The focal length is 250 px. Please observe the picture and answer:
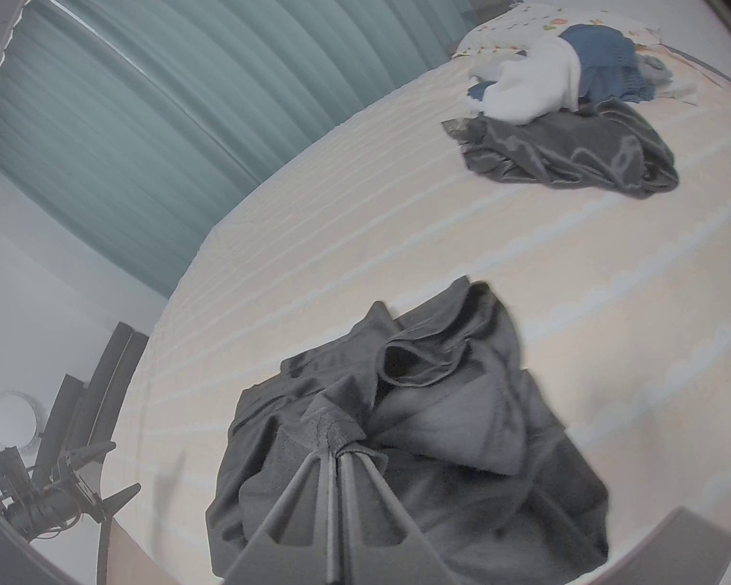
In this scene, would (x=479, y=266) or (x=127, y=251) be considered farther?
(x=127, y=251)

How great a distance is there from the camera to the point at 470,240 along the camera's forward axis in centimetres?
24.1

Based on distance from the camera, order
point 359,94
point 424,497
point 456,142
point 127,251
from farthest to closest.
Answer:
point 127,251 > point 359,94 > point 456,142 > point 424,497

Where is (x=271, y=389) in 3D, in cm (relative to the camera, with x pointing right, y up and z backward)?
(-9.0, -9.4, -21.8)

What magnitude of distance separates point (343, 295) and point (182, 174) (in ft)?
5.719

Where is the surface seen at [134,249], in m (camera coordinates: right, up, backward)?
(-1.961, 0.436, -1.583)

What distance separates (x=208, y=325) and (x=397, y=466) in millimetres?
501

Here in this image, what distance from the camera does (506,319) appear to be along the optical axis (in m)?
0.163

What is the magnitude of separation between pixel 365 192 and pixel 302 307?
237 millimetres

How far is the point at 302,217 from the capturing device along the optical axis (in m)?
0.518

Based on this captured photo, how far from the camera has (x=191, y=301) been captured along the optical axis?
2.195 feet

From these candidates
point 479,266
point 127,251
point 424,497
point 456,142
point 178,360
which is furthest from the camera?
point 127,251

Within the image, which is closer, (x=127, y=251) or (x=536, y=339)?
(x=536, y=339)

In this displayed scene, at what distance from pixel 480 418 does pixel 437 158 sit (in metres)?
0.378

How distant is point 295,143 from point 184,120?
2.280 feet

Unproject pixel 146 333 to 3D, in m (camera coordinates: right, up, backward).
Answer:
(-1.995, -0.333, -1.720)

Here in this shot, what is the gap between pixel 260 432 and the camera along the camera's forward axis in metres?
0.171

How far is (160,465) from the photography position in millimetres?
276

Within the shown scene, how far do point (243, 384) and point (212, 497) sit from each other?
0.496 ft

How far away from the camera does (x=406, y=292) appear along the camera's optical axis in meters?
0.244

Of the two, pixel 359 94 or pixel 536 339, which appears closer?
pixel 536 339

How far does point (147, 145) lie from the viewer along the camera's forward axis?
3.609 ft

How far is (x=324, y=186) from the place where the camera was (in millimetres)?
565
